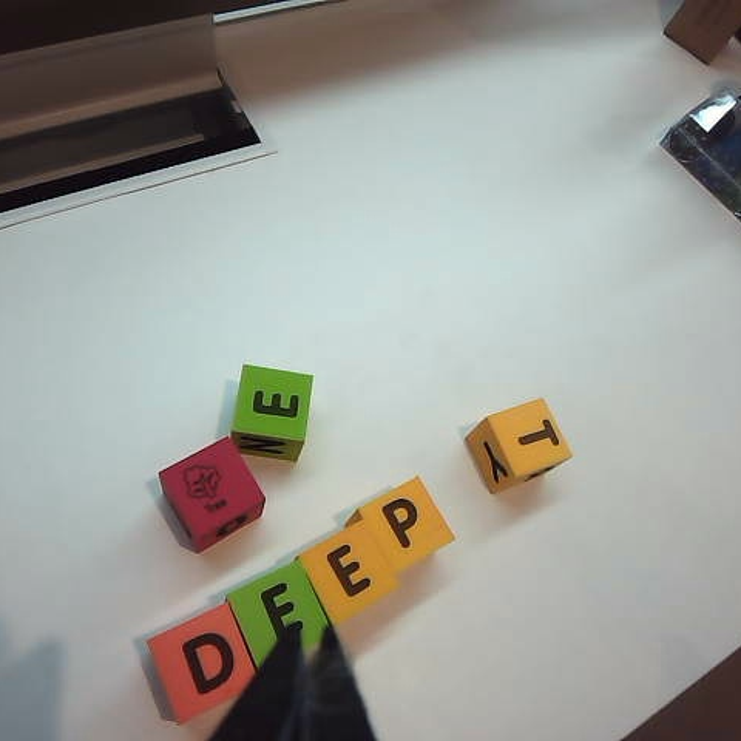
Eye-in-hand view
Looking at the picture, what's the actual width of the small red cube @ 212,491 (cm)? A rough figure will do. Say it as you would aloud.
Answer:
six centimetres
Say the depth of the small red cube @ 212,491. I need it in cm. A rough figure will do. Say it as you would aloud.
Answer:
forty-five centimetres
